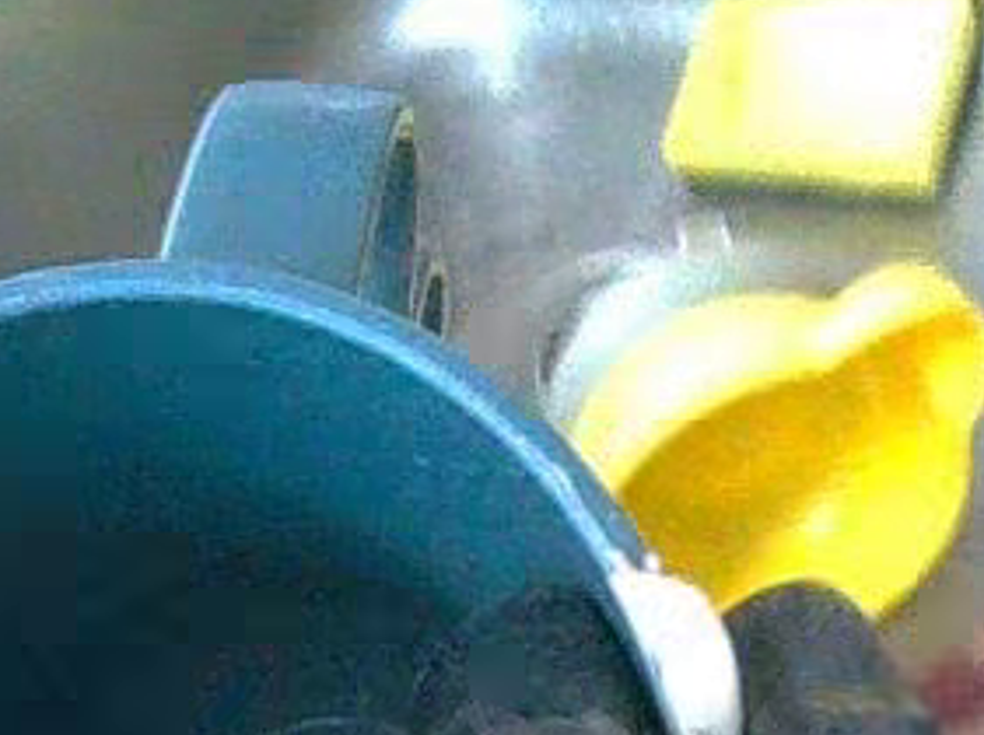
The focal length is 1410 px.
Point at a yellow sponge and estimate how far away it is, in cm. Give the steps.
Position in the image: (824, 82)
Edges: (685, 73), (972, 92)
Size in pixels = sqrt((972 - 685)^2 + (92 - 73)^2) = 288 px
Physical size: about 9.6 cm
Depth = focal length * physical size / size in pixels = 1410 * 9.6 / 288 = 47.0 cm
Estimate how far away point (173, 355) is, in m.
0.08
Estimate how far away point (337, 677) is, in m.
0.12
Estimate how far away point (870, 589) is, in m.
0.38
